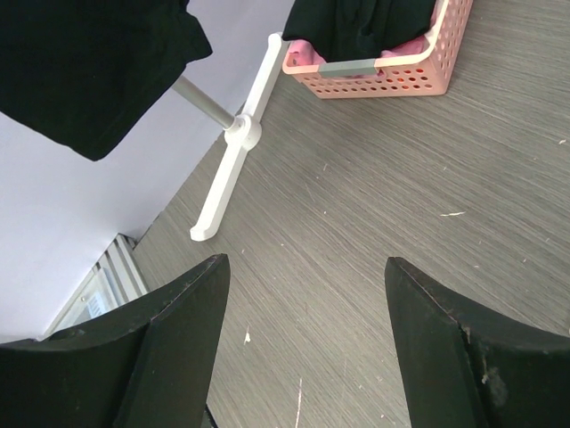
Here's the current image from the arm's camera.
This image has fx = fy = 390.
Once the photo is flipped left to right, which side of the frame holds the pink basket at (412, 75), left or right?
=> left
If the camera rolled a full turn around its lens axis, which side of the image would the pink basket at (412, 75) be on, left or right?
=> right
